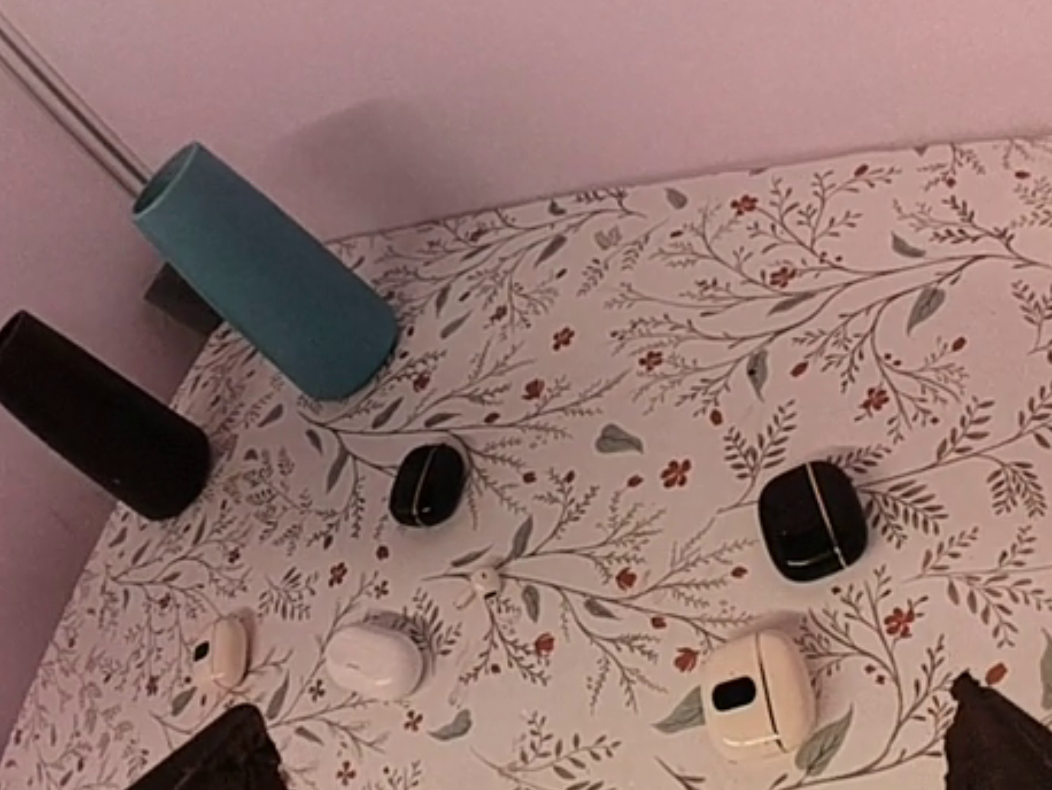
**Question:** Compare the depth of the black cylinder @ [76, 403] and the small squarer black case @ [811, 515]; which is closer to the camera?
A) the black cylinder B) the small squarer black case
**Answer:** B

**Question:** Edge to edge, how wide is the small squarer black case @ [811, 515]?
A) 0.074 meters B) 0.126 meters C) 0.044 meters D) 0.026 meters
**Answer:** C

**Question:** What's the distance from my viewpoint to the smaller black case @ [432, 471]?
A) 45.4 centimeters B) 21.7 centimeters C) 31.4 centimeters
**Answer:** A

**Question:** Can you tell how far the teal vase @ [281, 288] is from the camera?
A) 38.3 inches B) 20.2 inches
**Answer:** B

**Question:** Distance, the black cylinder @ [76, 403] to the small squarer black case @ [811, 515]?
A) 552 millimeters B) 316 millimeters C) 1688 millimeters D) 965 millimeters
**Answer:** A

